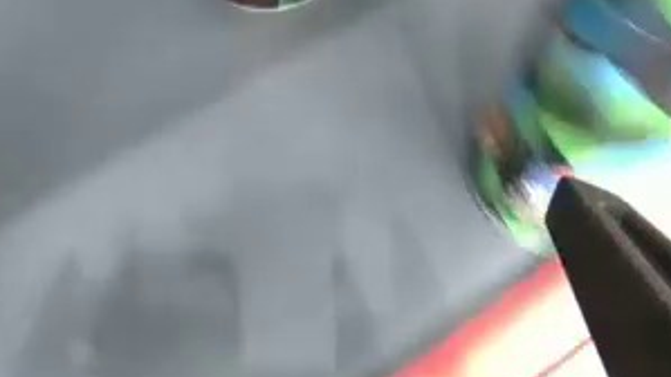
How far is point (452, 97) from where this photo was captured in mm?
341

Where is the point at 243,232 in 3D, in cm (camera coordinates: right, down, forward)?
(-3.9, 1.9, 30.1)

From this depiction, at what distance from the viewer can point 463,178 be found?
31.9 cm

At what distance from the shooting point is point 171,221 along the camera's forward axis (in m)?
0.301

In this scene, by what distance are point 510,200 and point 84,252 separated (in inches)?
6.86

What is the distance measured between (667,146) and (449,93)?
4.36 inches

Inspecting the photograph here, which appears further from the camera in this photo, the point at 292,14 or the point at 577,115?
the point at 292,14

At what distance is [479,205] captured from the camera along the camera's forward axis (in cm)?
31.3

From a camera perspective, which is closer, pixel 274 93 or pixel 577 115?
pixel 577 115

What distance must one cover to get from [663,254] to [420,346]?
17.7cm

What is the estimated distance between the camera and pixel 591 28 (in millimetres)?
236

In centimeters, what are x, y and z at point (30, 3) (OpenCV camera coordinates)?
(-15.6, -9.5, 36.0)

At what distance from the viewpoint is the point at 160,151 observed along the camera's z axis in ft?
1.048

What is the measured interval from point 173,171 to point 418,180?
0.105m

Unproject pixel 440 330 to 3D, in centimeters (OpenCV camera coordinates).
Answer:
(3.9, 5.5, 28.4)

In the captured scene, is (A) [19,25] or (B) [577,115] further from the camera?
(A) [19,25]

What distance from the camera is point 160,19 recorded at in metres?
0.359

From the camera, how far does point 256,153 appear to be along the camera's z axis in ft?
1.054

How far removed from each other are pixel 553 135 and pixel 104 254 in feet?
0.580

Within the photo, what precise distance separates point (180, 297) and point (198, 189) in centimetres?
5.1

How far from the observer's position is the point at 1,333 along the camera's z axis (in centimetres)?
27.0
